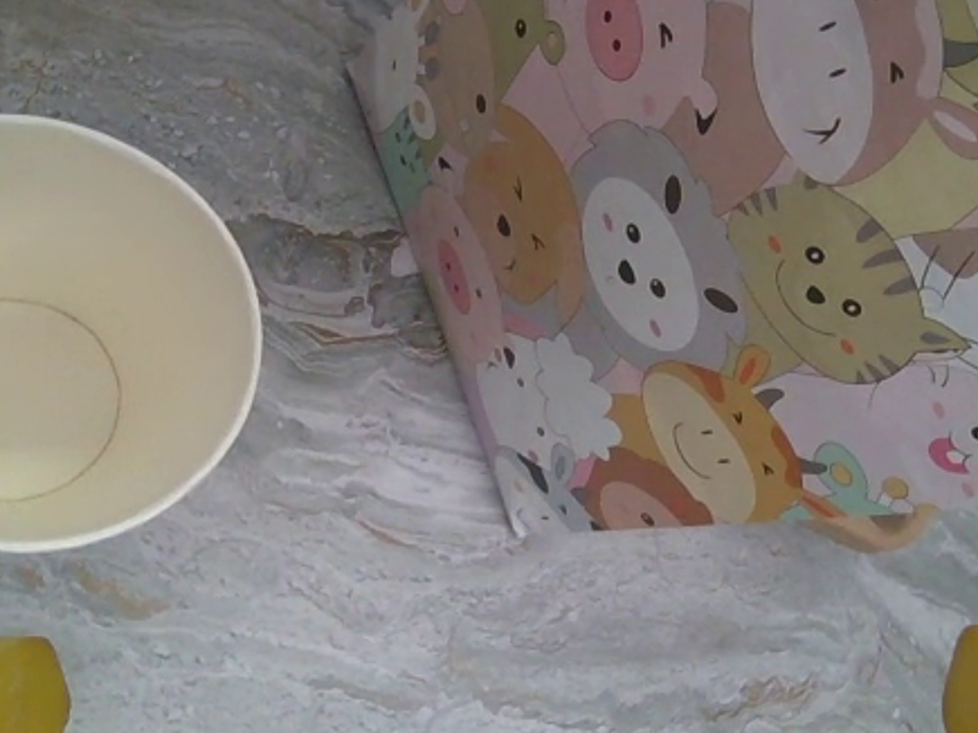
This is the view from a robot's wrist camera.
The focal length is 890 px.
**From the wrist camera view, is the lidless cup at pixel 16,338 on the gripper's left side?**
yes

**How far away along the pointing direction is the lidless cup at pixel 16,338 from the gripper fingertips? Use a full sentence.**
Depth-wise, along the approach, the lidless cup at pixel 16,338 lies in front of the fingers by 17 centimetres.

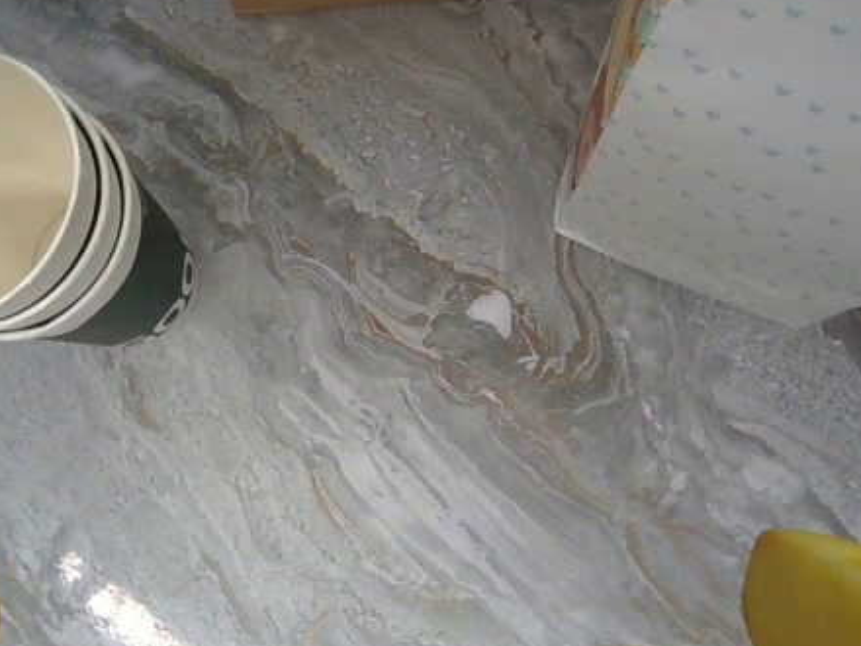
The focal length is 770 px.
**From the wrist camera view, is the paper bag at pixel 811,69 on the gripper's left side?**
no

**How far away along the pointing direction is the paper bag at pixel 811,69 from the gripper fingertips? Use a full sentence.**
Depth-wise, along the approach, the paper bag at pixel 811,69 lies in front of the fingers by 10 centimetres.

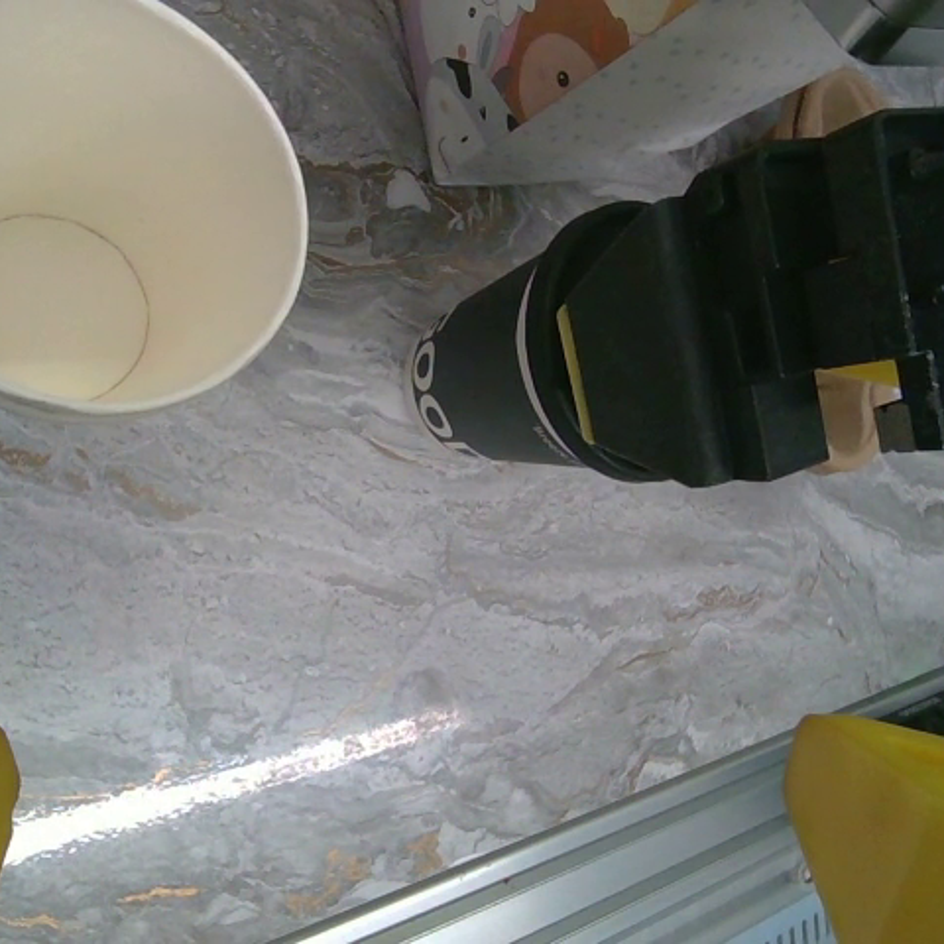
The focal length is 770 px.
**From the wrist camera view, is the empty paper cup on the gripper's left side?**
yes

**How far away along the pointing direction is the empty paper cup from the gripper fingertips? Use a full sentence.**
Depth-wise, along the approach, the empty paper cup lies in front of the fingers by 18 centimetres.

